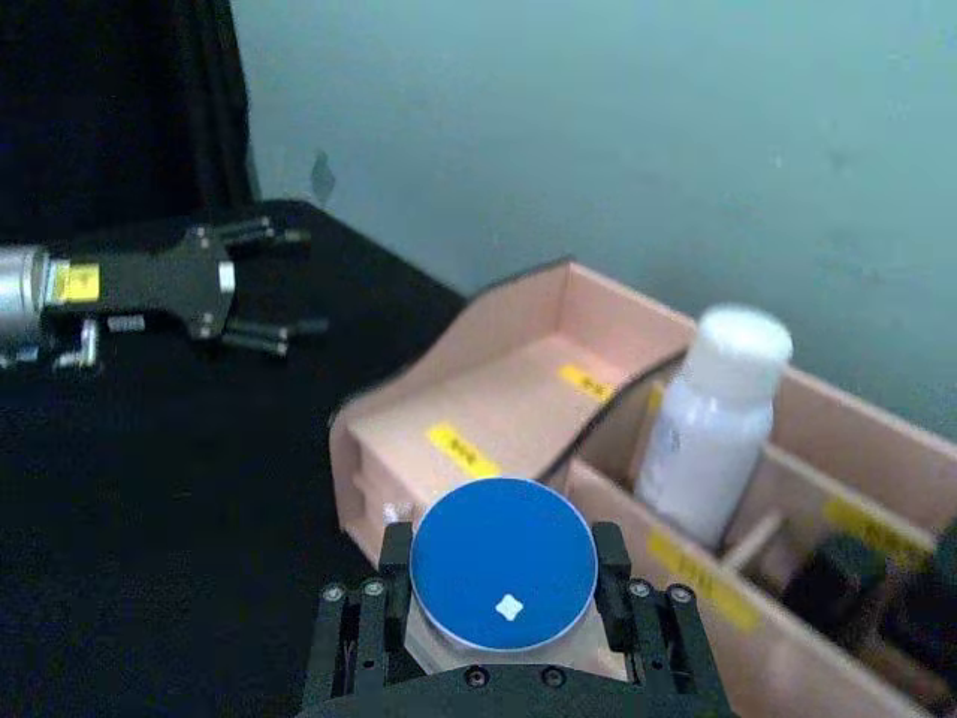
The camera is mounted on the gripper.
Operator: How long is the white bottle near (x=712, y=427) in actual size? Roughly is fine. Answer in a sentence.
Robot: Taking its longest dimension, the white bottle near (x=712, y=427) measures about 10 cm.
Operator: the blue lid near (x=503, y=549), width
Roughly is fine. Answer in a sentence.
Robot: The real width of the blue lid near (x=503, y=549) is roughly 5 cm.
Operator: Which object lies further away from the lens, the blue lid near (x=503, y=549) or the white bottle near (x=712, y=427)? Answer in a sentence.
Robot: Between the white bottle near (x=712, y=427) and the blue lid near (x=503, y=549), the one that lies farther from the camera is the white bottle.
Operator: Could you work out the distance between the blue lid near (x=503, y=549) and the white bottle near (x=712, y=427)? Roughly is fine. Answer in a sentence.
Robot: The segment joining the blue lid near (x=503, y=549) and the white bottle near (x=712, y=427) has a length of 12 cm.
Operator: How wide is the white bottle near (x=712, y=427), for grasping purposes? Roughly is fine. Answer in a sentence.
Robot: The true width of the white bottle near (x=712, y=427) is 4 cm.
